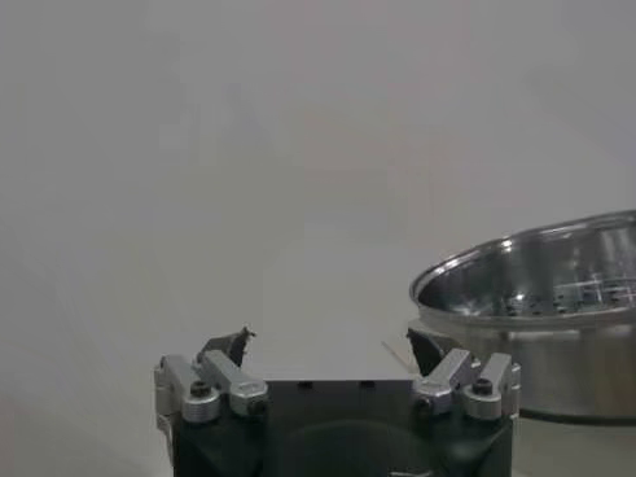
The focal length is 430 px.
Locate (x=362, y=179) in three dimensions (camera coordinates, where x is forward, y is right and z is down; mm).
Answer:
(643, 66, -88)

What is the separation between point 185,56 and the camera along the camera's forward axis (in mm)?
582

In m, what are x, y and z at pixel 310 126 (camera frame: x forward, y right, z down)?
(0.621, -0.012, -0.163)

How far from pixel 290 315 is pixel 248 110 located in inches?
12.28

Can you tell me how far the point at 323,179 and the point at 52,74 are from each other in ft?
1.301

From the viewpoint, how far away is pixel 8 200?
1.885 ft

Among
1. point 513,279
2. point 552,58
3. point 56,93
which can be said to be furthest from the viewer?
point 552,58

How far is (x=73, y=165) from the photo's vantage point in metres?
0.582

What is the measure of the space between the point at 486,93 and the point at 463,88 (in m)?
0.038

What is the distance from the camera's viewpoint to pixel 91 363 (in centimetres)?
62.3

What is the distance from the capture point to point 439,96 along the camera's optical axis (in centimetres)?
63.7

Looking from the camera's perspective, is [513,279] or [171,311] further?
[171,311]

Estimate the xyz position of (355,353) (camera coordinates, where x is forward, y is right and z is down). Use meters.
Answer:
(0.690, 0.060, 0.185)

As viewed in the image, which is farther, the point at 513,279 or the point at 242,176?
the point at 242,176

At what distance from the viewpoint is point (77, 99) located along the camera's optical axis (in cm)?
57.1

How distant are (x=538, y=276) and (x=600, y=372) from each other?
229 mm

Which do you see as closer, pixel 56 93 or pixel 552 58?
pixel 56 93

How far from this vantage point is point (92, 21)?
558 millimetres

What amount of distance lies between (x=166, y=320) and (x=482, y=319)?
481mm

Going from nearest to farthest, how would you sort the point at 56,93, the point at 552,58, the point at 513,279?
the point at 513,279 → the point at 56,93 → the point at 552,58

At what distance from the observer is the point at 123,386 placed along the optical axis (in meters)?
0.637

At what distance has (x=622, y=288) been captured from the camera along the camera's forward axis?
0.446m

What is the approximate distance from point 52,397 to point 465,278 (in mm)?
611
